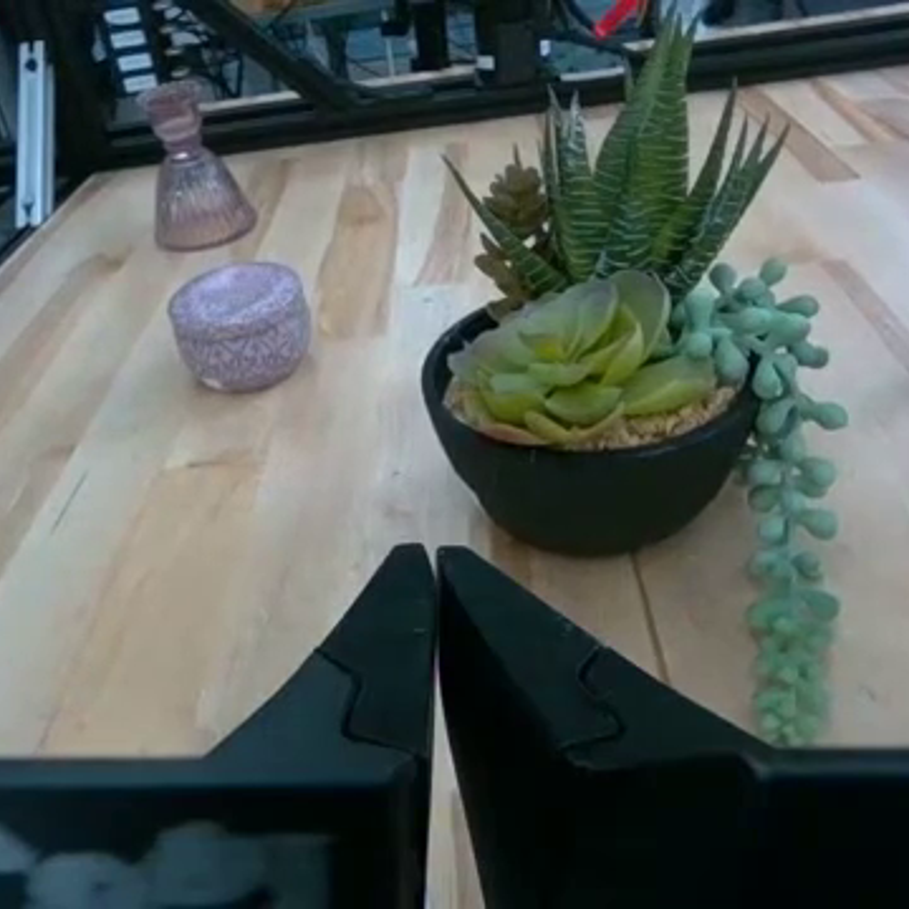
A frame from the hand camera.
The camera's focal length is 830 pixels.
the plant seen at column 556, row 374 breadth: 5.8 cm
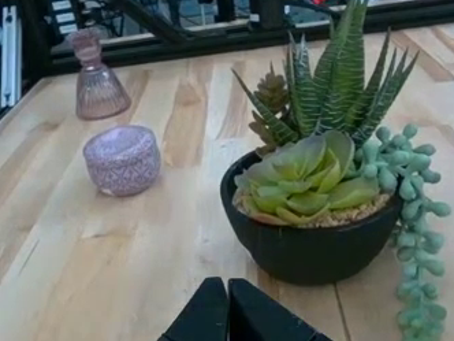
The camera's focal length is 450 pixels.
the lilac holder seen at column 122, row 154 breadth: 5.9 cm
